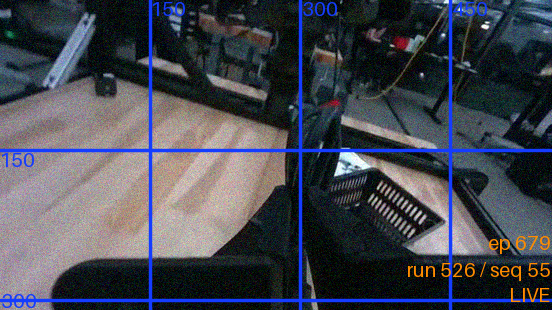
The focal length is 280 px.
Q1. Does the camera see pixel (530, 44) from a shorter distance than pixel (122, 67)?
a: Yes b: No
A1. b

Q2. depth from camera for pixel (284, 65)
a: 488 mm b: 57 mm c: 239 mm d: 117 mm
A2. a

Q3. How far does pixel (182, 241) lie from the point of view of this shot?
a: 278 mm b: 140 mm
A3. a

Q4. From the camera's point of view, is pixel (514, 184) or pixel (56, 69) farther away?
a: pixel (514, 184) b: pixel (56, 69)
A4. a

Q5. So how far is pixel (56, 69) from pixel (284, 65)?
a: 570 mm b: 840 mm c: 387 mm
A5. c

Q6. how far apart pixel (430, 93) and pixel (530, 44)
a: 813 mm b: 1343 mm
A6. b

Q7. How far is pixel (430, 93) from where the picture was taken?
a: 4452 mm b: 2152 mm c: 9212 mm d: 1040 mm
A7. a

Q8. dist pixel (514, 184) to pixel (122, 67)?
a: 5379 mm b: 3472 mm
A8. b

